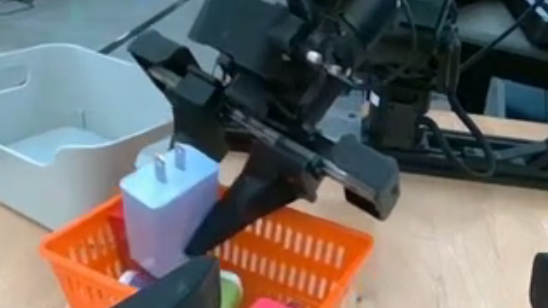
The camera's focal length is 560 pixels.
Input: Determine whether the power adapter at pixel 170,206 is narrower than 0.024 m. Yes or no?
Output: No
Input: What depth would a depth sensor at the camera report for the power adapter at pixel 170,206 in m? Leave out the unit.
Output: 0.274
Input: How long do you think the power adapter at pixel 170,206 is in m? Leave out the unit.
Output: 0.069
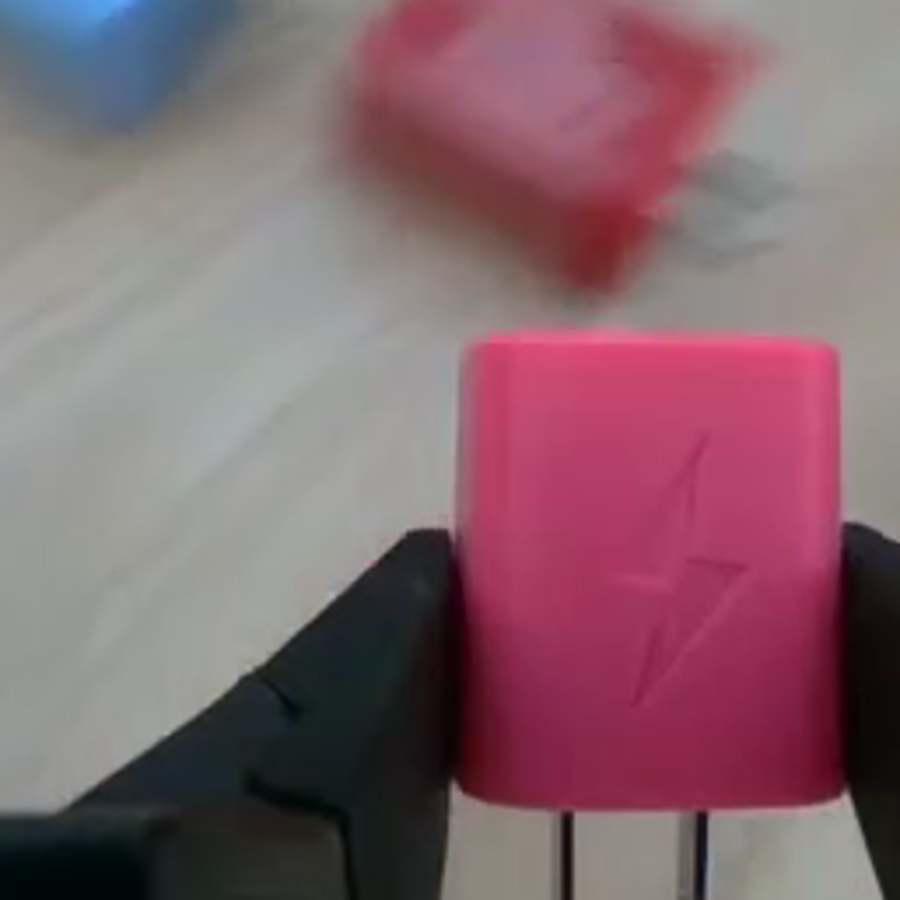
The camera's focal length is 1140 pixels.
Input: Determine whether the red charger block at pixel 649,569 is narrower than 0.015 m. Yes or no?
Output: No
Input: What depth would a depth sensor at the camera report for the red charger block at pixel 649,569 in m? Leave out the unit.
Output: 0.090
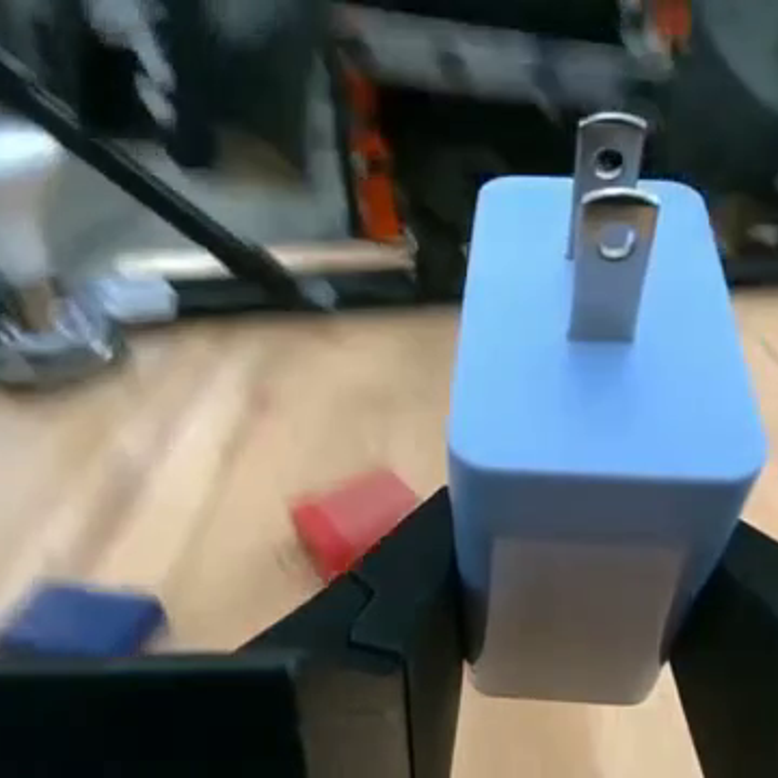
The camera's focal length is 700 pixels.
Input: Determine whether the pale blue cube at pixel 597,355 is narrower than 0.01 m. Yes or no?
Output: No
Input: What depth would a depth sensor at the camera report for the pale blue cube at pixel 597,355 in m? Leave out the unit.
Output: 0.068
